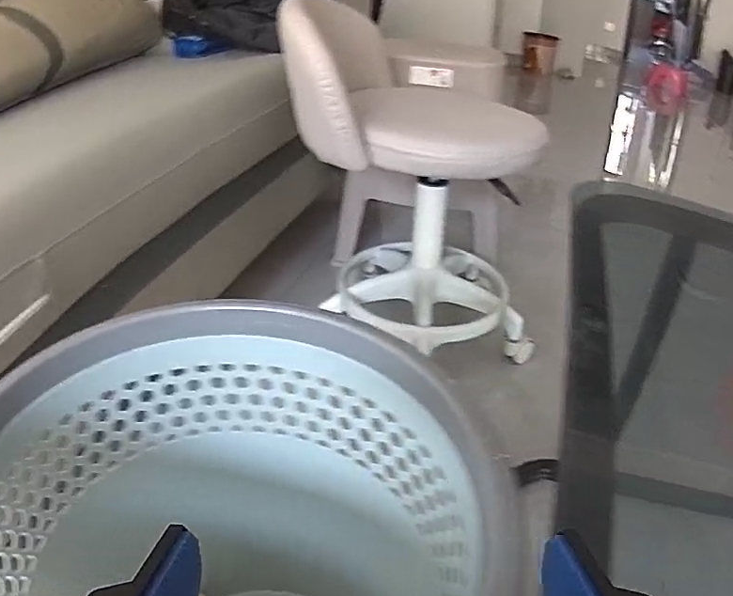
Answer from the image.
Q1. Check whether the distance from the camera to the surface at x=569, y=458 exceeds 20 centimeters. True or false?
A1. true

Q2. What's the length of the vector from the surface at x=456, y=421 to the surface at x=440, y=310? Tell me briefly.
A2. approx 74.9 centimeters

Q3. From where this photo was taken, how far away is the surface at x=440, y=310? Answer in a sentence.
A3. I'd estimate 98.2 centimeters.

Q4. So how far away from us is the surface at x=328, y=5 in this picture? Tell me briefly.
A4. Around 81.7 centimeters.

